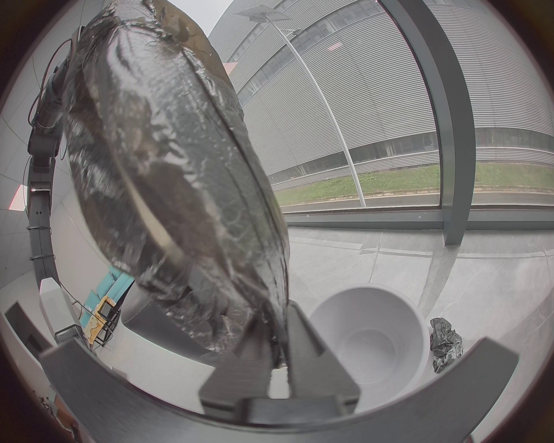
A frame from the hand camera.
> Depth estimate for the point at (396, 281), please. In cm, please. A rough figure will do.
40 cm
> In this picture, how far from the camera is the point at (370, 335) (cm)? A rough figure will do.
32 cm
> how far between the point at (370, 335) and the point at (363, 346)
In cm, please. A rough figure will do.
4 cm
> Work out how far the point at (363, 346) is from the camera's viewpoint. In cm, please. A rough figure will do.
31 cm
> Checking: how far is the point at (359, 289) from my camera right now (cm)? A rough figure will do.
26 cm
